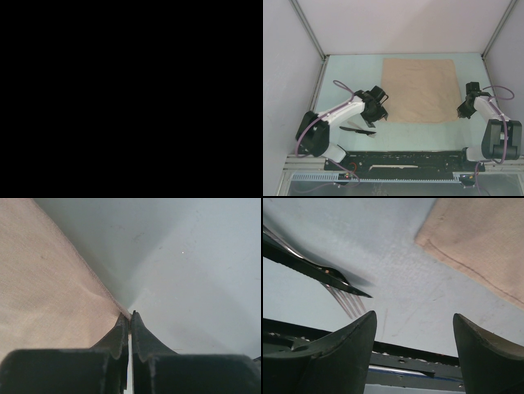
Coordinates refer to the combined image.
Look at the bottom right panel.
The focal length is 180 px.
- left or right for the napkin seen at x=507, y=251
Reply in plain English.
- Right, I think.
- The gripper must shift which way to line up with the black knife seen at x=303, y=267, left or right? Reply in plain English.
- Going by the photo, left.
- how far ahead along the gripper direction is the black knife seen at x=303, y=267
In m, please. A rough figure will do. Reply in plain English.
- I'd say 0.04m.
